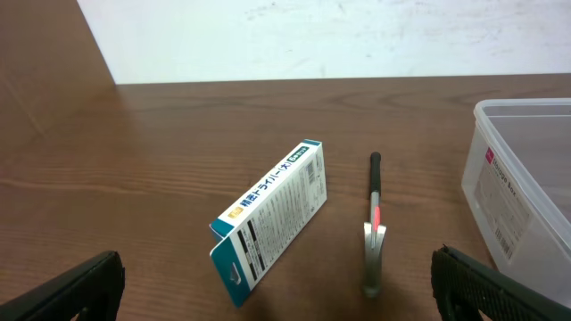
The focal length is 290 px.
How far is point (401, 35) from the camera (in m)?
0.53
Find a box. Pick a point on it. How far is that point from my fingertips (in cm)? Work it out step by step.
Where the fingertips would meet: pixel (284, 263), depth ≈ 9.5 cm
Box: pixel (256, 227), depth ≈ 23.0 cm
Forward = object depth - fingertip depth = 23.0 - 9.5 = 13.5 cm
Right of the fingertips ≈ -2.4 cm
Down from the fingertips ≈ 1.9 cm
Distance = sqrt(forward^2 + right^2 + down^2) = sqrt(13.5^2 + (-2.4)^2 + 1.9^2) = 13.8 cm
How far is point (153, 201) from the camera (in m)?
0.35
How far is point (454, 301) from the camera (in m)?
0.08
